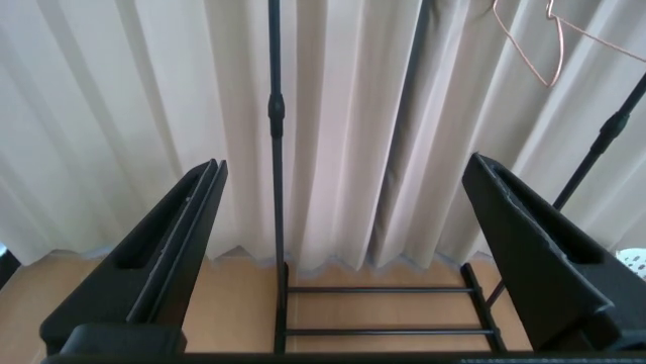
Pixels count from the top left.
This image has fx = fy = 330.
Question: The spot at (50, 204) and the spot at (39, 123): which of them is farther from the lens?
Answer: spot at (50, 204)

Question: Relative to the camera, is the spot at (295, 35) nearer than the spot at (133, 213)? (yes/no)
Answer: Yes.

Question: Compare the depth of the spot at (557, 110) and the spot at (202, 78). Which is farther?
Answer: spot at (557, 110)

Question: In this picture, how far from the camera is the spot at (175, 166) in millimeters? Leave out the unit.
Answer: 1012

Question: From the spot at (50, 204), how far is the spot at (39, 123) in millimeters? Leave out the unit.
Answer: 359

